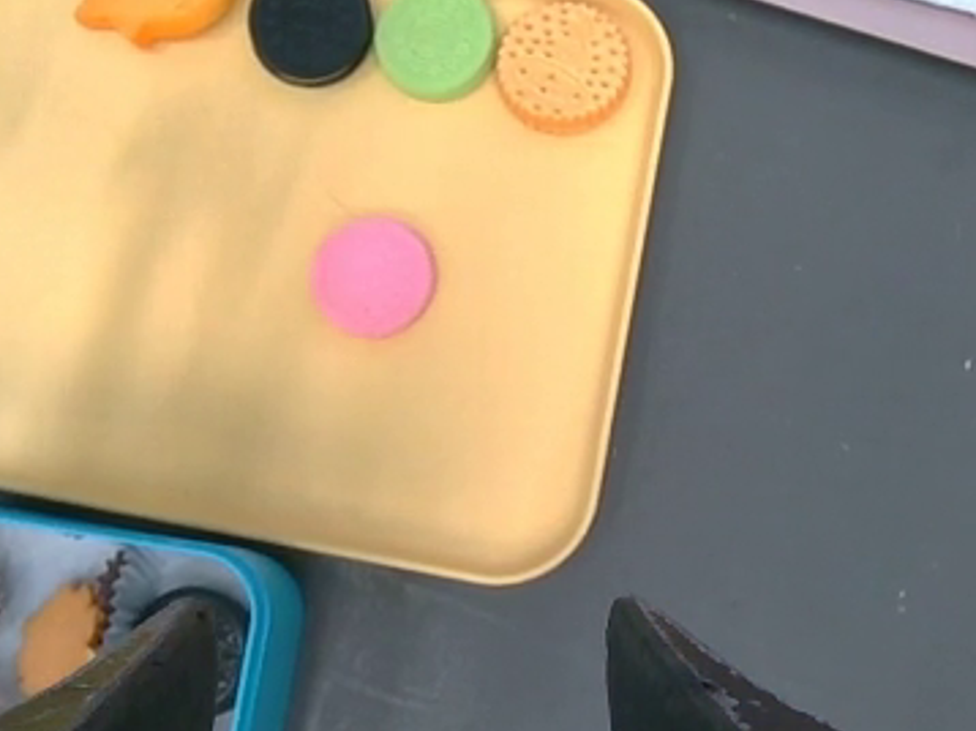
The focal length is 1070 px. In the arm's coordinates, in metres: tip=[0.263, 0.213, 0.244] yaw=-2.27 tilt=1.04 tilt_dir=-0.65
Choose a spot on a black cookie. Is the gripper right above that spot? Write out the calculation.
Black cookie: pixel (312, 20)
Going straight down, the gripper lands at: (474, 646)
Error right in the picture ≈ -0.058 m
Error up in the picture ≈ 0.228 m
Picture right, in the arm's axes = (cos(yaw), sin(yaw)) = (cos(-2.27), sin(-2.27)) = (-0.644, -0.765)
Picture up, in the arm's axes = (-sin(yaw), cos(yaw)) = (0.765, -0.644)
Move = error right · picture right + error up · picture up = -0.058 · (-0.644, -0.765) + 0.228 · (0.765, -0.644) = (0.212, -0.102) m
New position = tip + move = (0.263, 0.213) + (0.212, -0.102) = (0.475, 0.111) m
Length of the move = √(0.212² + (-0.102)²) = 0.235 m
Lined up (within 0.02 m)? 0.235 ≥ 0.02, so no
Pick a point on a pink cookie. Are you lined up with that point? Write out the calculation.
Pink cookie: pixel (372, 279)
Going straight down, the gripper lands at: (474, 646)
Error right in the picture ≈ -0.036 m
Error up in the picture ≈ 0.132 m
Picture right, in the arm's axes = (cos(yaw), sin(yaw)) = (cos(-2.27), sin(-2.27)) = (-0.644, -0.765)
Picture up, in the arm's axes = (-sin(yaw), cos(yaw)) = (0.765, -0.644)
Move = error right · picture right + error up · picture up = -0.036 · (-0.644, -0.765) + 0.132 · (0.765, -0.644) = (0.124, -0.057) m
New position = tip + move = (0.263, 0.213) + (0.124, -0.057) = (0.387, 0.156) m
Length of the move = √(0.124² + (-0.057)²) = 0.136 m
Lined up (within 0.02 m)? 0.136 ≥ 0.02, so no
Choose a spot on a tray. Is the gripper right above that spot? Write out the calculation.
Tray: pixel (50, 304)
Going straight down, the gripper lands at: (474, 646)
Error right in the picture ≈ -0.159 m
Error up in the picture ≈ 0.127 m
Picture right, in the arm's axes = (cos(yaw), sin(yaw)) = (cos(-2.27), sin(-2.27)) = (-0.644, -0.765)
Picture up, in the arm's axes = (-sin(yaw), cos(yaw)) = (0.765, -0.644)
Move = error right · picture right + error up · picture up = -0.159 · (-0.644, -0.765) + 0.127 · (0.765, -0.644) = (0.200, 0.040) m
New position = tip + move = (0.263, 0.213) + (0.200, 0.040) = (0.463, 0.253) m
Length of the move = √(0.200² + 0.040²) = 0.204 m
Lined up (within 0.02 m)? 0.204 ≥ 0.02, so no
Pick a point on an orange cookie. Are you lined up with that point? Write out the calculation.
Orange cookie: pixel (565, 47)
Going straight down, the gripper lands at: (474, 646)
Error right in the picture ≈ 0.034 m
Error up in the picture ≈ 0.214 m
Picture right, in the arm's axes = (cos(yaw), sin(yaw)) = (cos(-2.27), sin(-2.27)) = (-0.644, -0.765)
Picture up, in the arm's axes = (-sin(yaw), cos(yaw)) = (0.765, -0.644)
Move = error right · picture right + error up · picture up = 0.034 · (-0.644, -0.765) + 0.214 · (0.765, -0.644) = (0.142, -0.164) m
New position = tip + move = (0.263, 0.213) + (0.142, -0.164) = (0.405, 0.049) m
Length of the move = √(0.142² + (-0.164)²) = 0.217 m
Lined up (within 0.02 m)? 0.217 ≥ 0.02, so no
